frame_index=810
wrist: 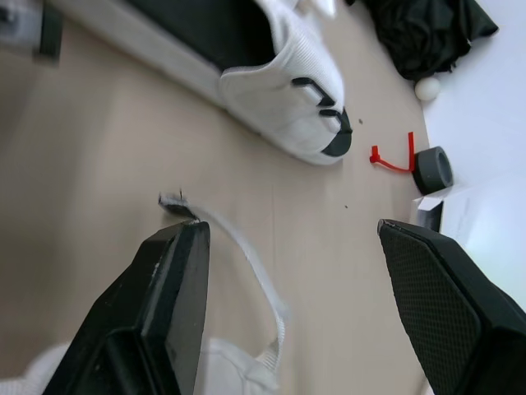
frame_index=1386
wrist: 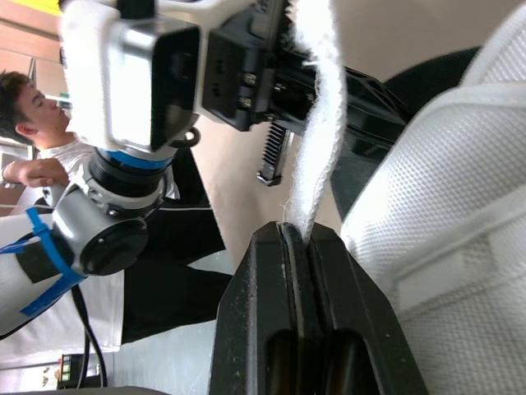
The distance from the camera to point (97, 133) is 11.0 centimeters.
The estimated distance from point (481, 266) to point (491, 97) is 4.4 centimeters.
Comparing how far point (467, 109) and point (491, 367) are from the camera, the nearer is point (491, 367).
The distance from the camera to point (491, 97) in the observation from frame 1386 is 8.3 centimeters.
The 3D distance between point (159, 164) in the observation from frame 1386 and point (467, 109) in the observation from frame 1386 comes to 19.3 centimeters.
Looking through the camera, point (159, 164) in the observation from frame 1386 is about 23.1 centimeters away.
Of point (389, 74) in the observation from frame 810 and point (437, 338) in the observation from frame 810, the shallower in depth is point (437, 338) in the observation from frame 810.
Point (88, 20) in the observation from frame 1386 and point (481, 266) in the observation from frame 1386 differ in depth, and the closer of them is point (481, 266) in the observation from frame 1386.
